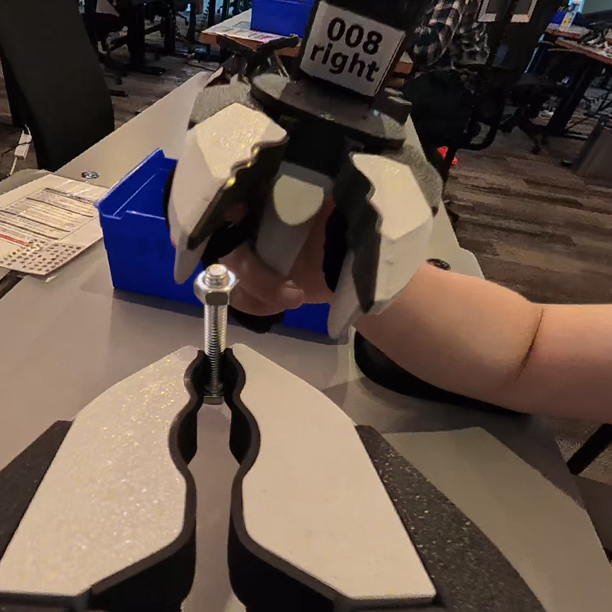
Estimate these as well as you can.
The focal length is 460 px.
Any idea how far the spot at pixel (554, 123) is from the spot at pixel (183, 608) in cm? Around 544.4 cm
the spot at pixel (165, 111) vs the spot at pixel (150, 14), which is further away The spot at pixel (150, 14)
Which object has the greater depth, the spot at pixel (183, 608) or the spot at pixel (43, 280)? The spot at pixel (43, 280)
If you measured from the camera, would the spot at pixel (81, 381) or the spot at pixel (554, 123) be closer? The spot at pixel (81, 381)
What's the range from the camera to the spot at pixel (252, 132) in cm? Around 17.5 cm
